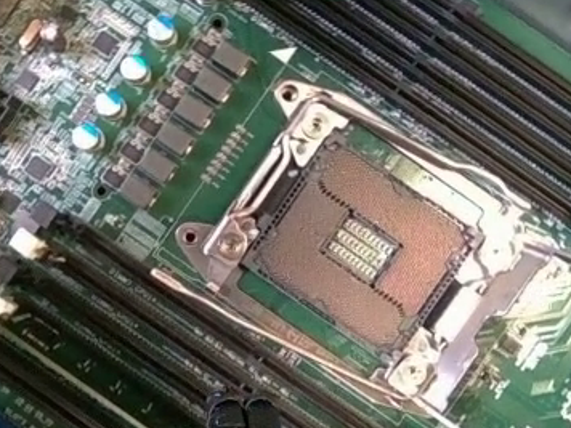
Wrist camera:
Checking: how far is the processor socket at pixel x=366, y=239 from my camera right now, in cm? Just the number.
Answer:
20.8
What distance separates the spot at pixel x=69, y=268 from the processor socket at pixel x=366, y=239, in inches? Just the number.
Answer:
3.7
